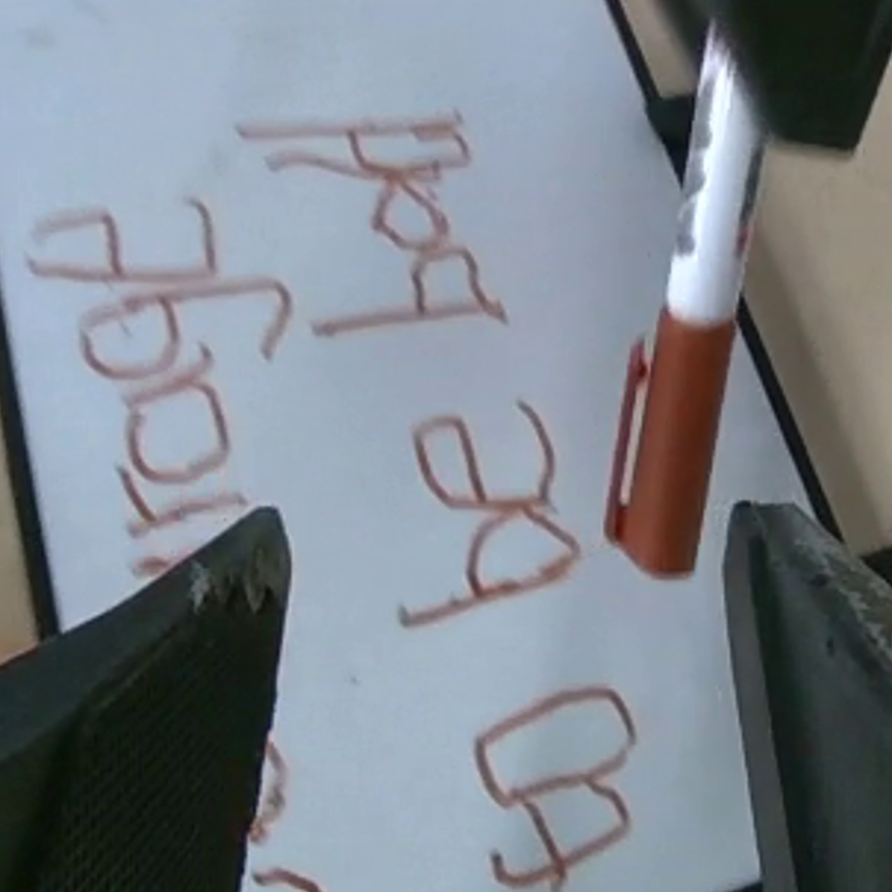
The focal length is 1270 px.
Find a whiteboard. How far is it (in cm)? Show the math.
Position in the image: (325, 175)
Edges: (26, 527), (774, 399)
Apparent size = √((774 - 26)² + (527 - 399)²) = 759 px
True size ≈ 20.3 cm
Depth = focal length × true size / apparent size = 1270 × 20.3 / 759 = 34.0 cm
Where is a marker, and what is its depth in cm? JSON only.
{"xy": [678, 360], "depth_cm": 17.2}
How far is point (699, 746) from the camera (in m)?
0.318
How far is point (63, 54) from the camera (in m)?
0.348
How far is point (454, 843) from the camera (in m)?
0.289
